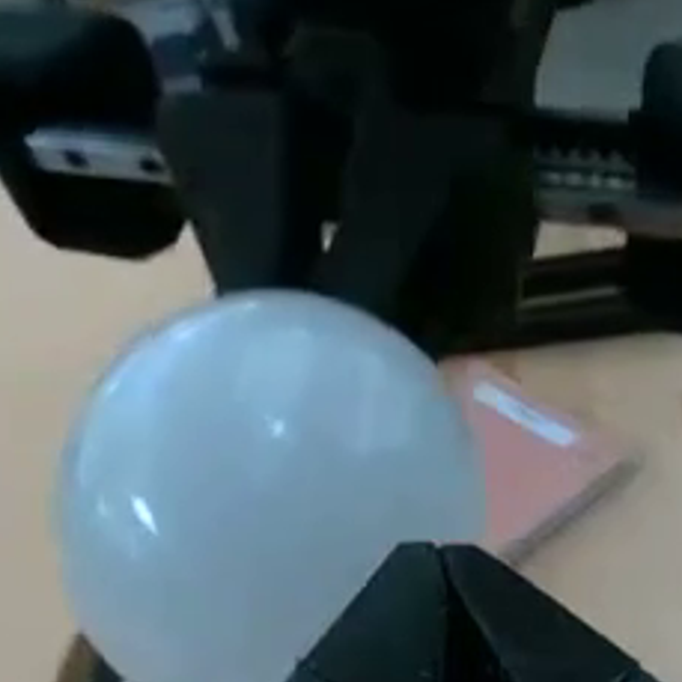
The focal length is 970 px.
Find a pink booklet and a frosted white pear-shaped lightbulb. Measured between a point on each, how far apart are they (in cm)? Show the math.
Pink booklet: pixel (558, 463), depth ≈ 50.1 cm
Frosted white pear-shaped lightbulb: pixel (272, 454), depth ≈ 12.2 cm
Difference in the image plane ≈ 11.9 cm
Depth difference = 50.1 - 12.2 = 37.9 cm
Distance = √(difference in the image plane² + depth difference²) = √(11.9² + 37.9²) = 39.7 cm
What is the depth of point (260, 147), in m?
0.185
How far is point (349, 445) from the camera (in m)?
0.125
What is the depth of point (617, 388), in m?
0.544
